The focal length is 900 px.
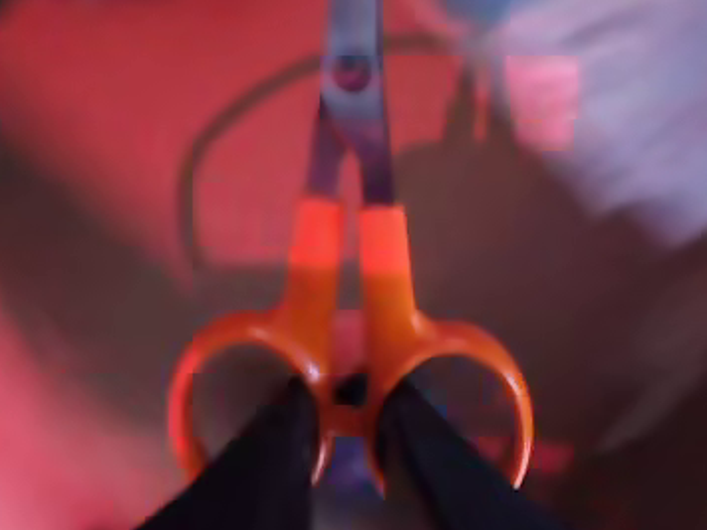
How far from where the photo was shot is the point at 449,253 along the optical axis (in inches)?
9.26

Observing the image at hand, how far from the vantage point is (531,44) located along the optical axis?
228 mm

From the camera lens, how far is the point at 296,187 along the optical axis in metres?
0.231

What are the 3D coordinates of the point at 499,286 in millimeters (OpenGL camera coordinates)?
(38, -6, -237)

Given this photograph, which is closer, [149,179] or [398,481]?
[398,481]

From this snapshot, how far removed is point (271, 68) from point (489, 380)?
122 millimetres

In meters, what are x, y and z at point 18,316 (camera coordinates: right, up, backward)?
(-0.087, -0.013, -0.234)

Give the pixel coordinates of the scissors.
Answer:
[350,304]

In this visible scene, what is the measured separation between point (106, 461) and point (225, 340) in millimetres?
129

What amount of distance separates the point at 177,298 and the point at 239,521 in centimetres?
14.9

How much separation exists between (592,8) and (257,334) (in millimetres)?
148

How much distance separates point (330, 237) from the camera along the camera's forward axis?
0.123m

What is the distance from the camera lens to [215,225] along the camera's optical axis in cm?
23.2

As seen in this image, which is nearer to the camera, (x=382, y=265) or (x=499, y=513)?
(x=499, y=513)

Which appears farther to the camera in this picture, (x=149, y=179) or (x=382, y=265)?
(x=149, y=179)

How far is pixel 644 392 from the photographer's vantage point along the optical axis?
24.2 cm

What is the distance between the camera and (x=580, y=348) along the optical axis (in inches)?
9.44

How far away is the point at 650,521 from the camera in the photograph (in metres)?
0.245
